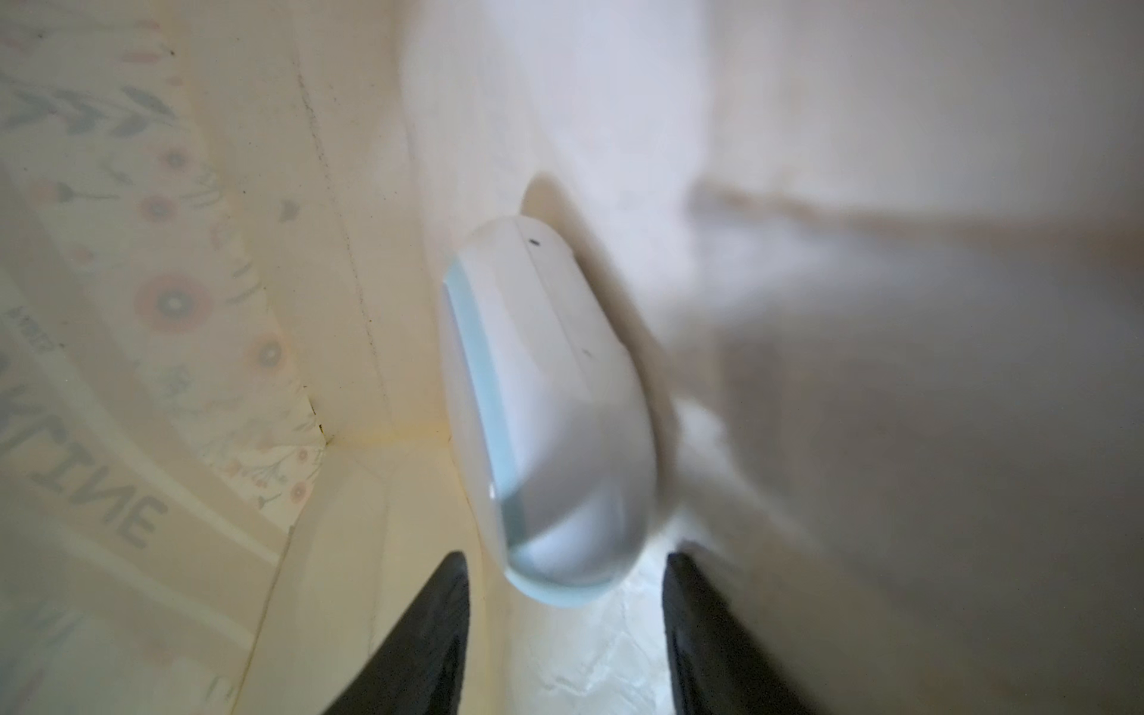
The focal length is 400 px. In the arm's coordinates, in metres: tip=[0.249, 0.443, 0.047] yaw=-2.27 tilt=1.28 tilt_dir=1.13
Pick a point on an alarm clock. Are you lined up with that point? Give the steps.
Alarm clock: at (550, 403)
Going straight down, the gripper lands at: (672, 543)
Gap right in the image ≈ -0.014 m
Gap up in the image ≈ 0.043 m
Image right, in the arm's axes = (cos(yaw), sin(yaw)) = (cos(-2.27), sin(-2.27)) = (-0.644, -0.765)
Image up, in the arm's axes = (-sin(yaw), cos(yaw)) = (0.765, -0.644)
Move = gap right × image right + gap up × image up = -0.014 × (-0.644, -0.765) + 0.043 × (0.765, -0.644) = (0.042, -0.017) m
Goal = tip + move = (0.249, 0.443) + (0.042, -0.017) = (0.291, 0.426) m
Distance to move = √(0.042² + (-0.017)²) = 0.045 m
Lined up (within 0.02 m)? 0.045 ≥ 0.02, so no
